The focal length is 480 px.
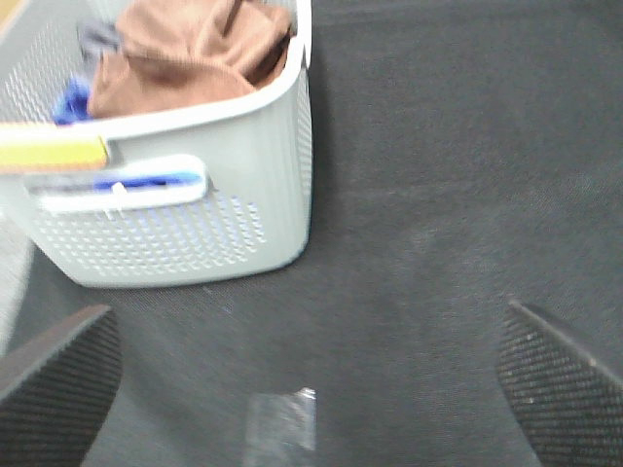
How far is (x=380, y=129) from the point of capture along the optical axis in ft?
1.77

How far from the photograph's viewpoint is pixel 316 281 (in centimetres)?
42.0

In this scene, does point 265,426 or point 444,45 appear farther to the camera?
point 444,45

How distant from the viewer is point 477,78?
582 mm

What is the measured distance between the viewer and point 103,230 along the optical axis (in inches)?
14.10

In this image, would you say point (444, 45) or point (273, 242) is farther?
point (444, 45)

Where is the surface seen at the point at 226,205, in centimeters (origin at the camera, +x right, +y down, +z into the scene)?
(-6.0, -0.5, 34.7)

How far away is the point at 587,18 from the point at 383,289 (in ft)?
1.65

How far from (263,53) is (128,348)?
30.7cm

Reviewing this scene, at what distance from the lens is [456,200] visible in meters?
0.46

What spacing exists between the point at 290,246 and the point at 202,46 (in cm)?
24.5

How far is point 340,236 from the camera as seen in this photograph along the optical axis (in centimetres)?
44.8

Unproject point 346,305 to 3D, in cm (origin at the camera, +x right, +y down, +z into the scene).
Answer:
(3.1, 7.8, 40.3)

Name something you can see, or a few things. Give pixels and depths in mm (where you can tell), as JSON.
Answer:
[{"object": "brown towel", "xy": [186, 50]}, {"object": "grey perforated laundry basket", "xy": [195, 224], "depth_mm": 358}]

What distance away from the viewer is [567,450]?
3.74 inches

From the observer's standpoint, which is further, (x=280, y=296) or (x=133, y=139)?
(x=280, y=296)

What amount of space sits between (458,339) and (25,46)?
0.45 m

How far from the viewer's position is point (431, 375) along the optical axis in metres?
0.36
